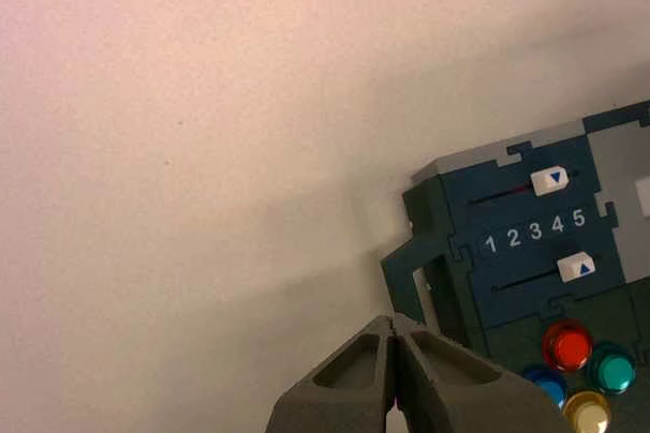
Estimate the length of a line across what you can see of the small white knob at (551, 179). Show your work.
Real size ≈ 2.1 cm
Endpoints: (532, 185), (568, 175)
Apparent size = √((568 − 532)² + (185 − 175)²) = 37 px
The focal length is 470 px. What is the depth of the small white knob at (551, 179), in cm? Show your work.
Depth = focal length × real size ÷ apparent size = 470 × 2.1 ÷ 37 = 26.7 cm
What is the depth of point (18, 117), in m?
0.343
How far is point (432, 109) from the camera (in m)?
0.371
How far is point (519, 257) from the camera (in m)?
0.290
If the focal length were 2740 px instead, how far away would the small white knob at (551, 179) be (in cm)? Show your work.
Depth = focal length × real size ÷ apparent size = 2740 × 2.1 ÷ 37 = 155.5 cm
